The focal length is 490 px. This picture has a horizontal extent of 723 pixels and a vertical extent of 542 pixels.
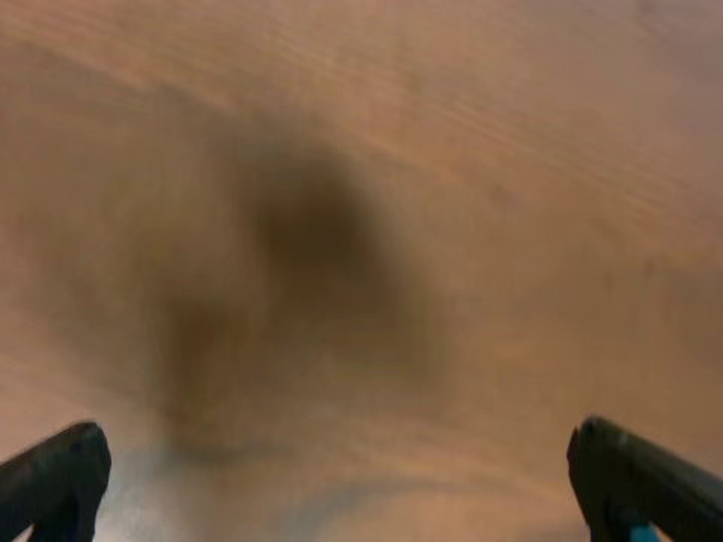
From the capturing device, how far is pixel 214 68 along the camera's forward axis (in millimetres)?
302

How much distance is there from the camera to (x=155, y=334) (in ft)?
0.800

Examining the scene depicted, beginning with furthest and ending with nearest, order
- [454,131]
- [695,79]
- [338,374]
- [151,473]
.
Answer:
1. [695,79]
2. [454,131]
3. [338,374]
4. [151,473]

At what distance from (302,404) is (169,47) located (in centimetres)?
23.1

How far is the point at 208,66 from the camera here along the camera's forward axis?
30.1cm

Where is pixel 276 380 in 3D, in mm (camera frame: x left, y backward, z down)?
(45, -254, 57)

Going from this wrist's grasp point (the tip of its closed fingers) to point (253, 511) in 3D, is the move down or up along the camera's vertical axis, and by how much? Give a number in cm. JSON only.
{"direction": "down", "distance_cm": 8.2}

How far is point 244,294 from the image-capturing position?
26.3 cm

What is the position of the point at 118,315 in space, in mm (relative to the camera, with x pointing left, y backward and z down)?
(123, -241, 23)

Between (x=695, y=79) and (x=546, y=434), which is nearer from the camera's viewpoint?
(x=546, y=434)

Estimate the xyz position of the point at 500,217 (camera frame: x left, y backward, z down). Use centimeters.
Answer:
(-9.2, -32.8, -3.5)

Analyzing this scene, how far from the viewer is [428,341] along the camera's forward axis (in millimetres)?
286

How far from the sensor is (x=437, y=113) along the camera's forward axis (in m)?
0.341

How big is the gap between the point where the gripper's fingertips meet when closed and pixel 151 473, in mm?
171

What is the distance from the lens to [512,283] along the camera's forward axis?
31.5 centimetres

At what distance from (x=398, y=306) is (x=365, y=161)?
0.095 meters

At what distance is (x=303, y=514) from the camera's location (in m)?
0.238

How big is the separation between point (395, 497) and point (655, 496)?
20.2 cm

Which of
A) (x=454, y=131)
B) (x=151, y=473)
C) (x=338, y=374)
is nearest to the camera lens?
(x=151, y=473)

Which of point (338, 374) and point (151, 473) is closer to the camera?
point (151, 473)

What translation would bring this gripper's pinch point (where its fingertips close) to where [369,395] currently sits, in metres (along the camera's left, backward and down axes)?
(-0.009, -0.171, 0.033)

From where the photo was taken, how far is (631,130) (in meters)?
0.392

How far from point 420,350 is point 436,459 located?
0.060 metres

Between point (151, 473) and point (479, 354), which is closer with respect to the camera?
point (151, 473)

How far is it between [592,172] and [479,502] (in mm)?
245

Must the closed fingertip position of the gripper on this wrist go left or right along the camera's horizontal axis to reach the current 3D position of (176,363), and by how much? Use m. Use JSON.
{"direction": "left", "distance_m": 0.088}

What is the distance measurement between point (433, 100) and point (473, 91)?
0.036 meters
